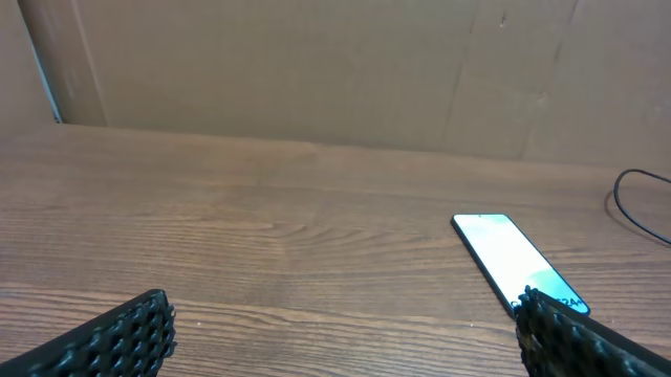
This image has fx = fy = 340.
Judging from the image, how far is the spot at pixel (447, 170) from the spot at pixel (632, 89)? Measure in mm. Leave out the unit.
331
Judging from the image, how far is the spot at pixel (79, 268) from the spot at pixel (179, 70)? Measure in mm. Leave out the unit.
378
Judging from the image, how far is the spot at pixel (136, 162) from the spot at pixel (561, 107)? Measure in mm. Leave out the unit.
694
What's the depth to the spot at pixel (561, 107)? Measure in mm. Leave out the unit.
570
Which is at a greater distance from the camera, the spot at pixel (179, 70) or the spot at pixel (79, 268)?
spot at pixel (179, 70)
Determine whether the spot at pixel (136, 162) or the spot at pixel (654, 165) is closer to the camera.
spot at pixel (136, 162)
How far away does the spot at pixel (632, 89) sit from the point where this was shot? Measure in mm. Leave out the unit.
550
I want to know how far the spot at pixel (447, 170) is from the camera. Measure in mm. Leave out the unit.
554
